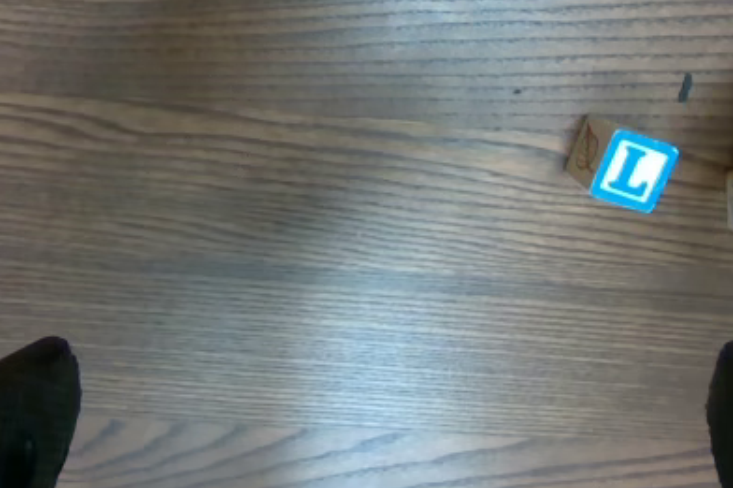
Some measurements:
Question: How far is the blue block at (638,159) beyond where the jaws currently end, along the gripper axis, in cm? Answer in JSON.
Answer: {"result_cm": 15.5}

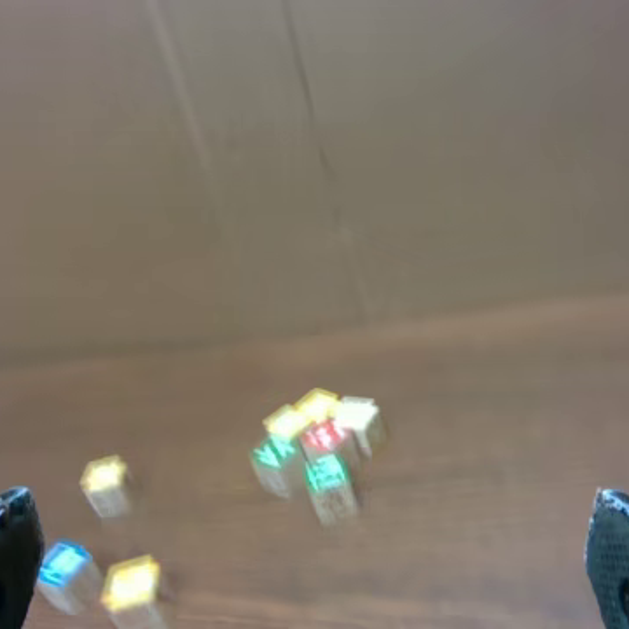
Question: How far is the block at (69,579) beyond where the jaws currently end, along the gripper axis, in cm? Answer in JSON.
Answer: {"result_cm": 20.7}

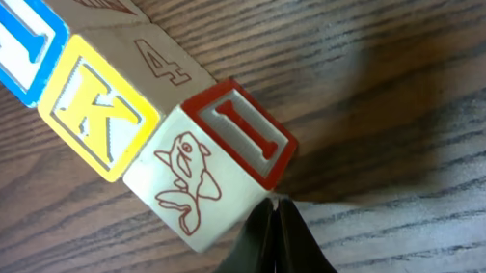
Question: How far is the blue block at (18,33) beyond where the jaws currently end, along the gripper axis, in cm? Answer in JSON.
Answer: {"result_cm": 0.7}

